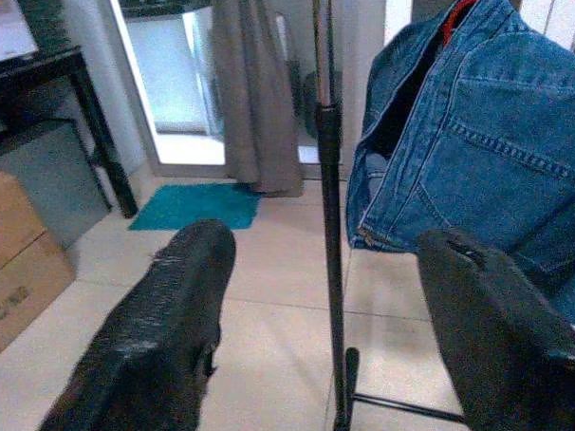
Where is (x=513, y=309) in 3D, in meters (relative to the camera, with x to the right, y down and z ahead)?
(0.039, 0.016, 0.065)

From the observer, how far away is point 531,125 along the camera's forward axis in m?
0.297

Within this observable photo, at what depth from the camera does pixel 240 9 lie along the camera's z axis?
1.169m

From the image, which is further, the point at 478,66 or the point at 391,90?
the point at 391,90

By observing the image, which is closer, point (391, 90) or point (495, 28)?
point (495, 28)

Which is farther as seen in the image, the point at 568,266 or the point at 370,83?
the point at 370,83

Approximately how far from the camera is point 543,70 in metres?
0.283

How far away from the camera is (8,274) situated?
115.3 centimetres

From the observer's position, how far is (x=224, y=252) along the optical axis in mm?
89

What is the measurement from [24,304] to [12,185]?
366 millimetres

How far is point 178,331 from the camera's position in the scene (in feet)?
0.213

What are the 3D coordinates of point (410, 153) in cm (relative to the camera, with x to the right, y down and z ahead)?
(11.5, -5.8, 36.0)

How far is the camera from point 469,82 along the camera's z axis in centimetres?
31.2

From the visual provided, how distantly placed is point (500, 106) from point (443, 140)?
0.170 feet

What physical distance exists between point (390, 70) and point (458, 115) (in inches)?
4.81

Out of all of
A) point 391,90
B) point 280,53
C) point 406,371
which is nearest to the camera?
point 391,90

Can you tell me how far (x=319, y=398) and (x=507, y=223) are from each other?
736 mm

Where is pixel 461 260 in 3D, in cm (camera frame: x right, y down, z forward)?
(3.5, 0.9, 7.8)

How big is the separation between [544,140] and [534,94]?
1.41 inches

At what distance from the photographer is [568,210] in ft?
1.026

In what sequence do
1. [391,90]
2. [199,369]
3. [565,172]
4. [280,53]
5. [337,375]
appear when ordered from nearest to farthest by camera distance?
[199,369]
[565,172]
[391,90]
[337,375]
[280,53]

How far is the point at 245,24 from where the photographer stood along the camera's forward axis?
1200 millimetres

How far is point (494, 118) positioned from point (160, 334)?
1.073ft
